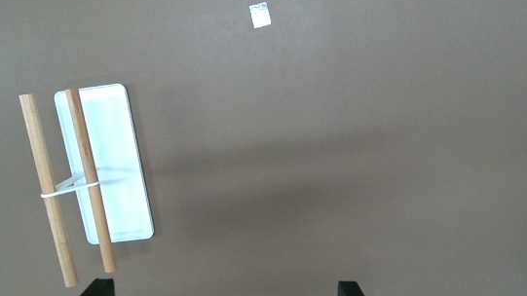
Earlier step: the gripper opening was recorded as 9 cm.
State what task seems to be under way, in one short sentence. The gripper may be about to handle the wooden rods or the pale tray-like object, but the exact task isn't clear.
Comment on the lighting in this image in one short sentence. The lighting is uneven, with soft dark shadows across the middle of the surface.
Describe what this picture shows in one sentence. A pale rectangular tray-like object lies on a plain grey-brown surface with two wooden rods joined by a white band lying partly over it, a small white scrap near the top edge, and dark gripper tips at the bottom edge.
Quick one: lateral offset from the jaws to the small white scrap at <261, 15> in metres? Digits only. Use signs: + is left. -0.024
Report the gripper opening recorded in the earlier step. 9 cm
